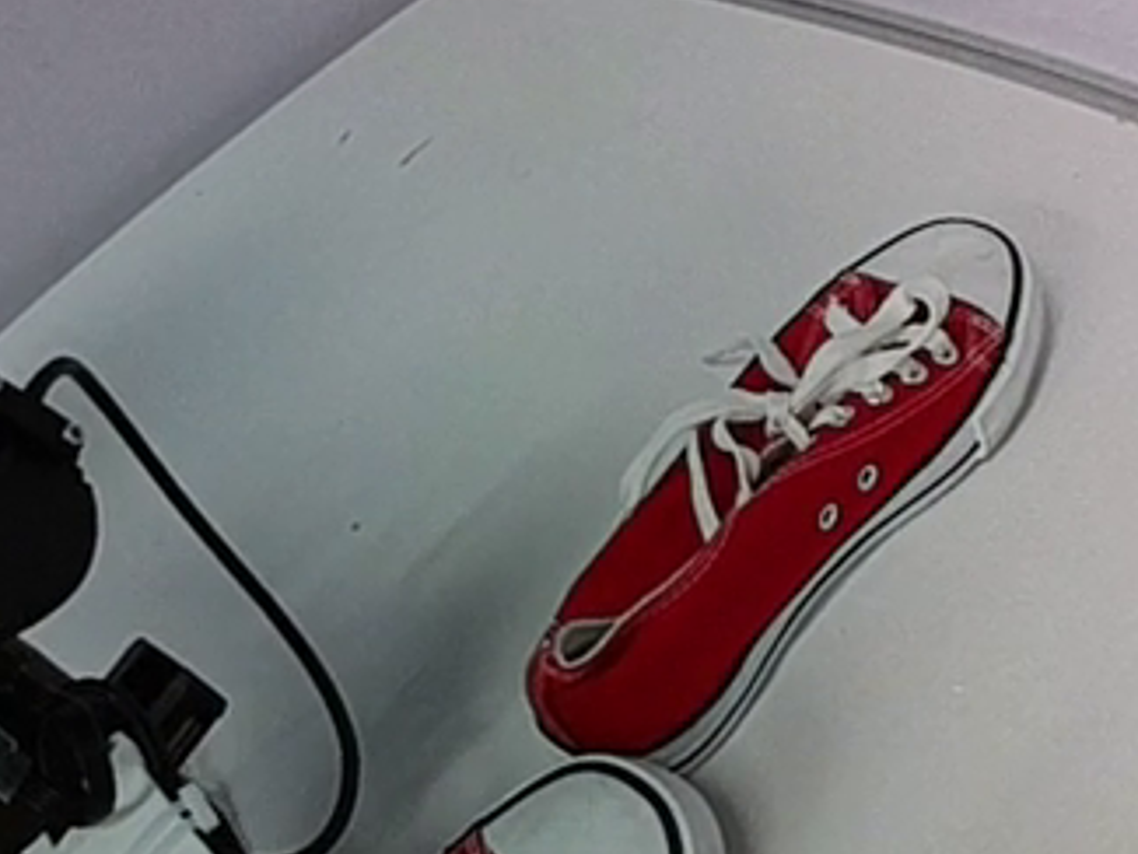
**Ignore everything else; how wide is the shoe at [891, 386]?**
7.4 centimeters

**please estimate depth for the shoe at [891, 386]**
36.1 centimeters

